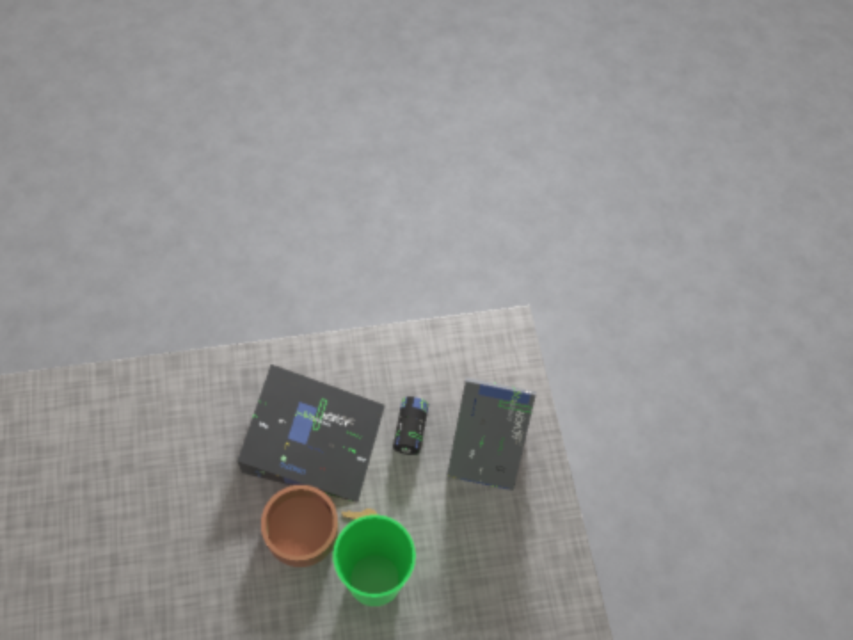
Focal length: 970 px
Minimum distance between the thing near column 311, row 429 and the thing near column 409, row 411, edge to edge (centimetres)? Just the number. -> 2.3
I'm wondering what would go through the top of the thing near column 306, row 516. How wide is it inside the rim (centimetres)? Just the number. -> 7.5
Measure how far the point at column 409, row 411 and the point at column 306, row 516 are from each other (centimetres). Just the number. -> 16.8
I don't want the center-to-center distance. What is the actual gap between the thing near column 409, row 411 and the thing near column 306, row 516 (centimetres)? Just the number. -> 9.7
